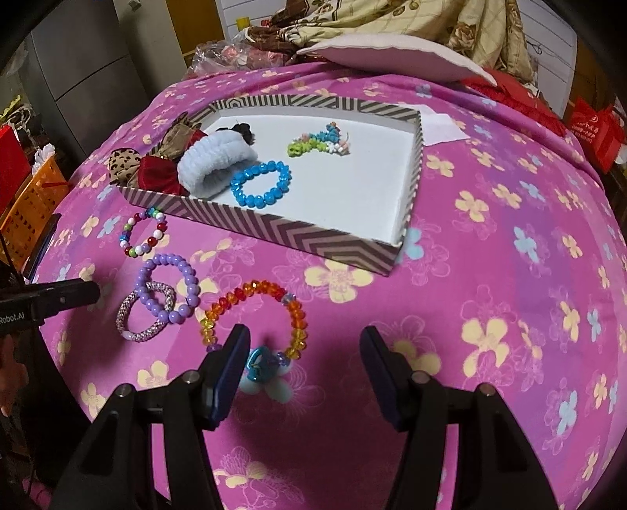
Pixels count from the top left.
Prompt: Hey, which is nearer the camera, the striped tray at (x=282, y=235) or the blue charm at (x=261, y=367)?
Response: the blue charm

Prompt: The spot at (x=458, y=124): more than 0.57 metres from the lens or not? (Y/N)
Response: N

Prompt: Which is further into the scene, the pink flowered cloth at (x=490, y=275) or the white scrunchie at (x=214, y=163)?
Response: the white scrunchie

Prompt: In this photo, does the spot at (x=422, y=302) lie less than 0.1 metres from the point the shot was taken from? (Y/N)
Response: N

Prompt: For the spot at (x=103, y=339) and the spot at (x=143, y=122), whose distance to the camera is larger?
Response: the spot at (x=143, y=122)

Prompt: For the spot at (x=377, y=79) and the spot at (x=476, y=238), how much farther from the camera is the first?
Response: roughly 0.199 metres

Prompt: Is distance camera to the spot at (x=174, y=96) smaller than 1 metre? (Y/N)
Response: Y

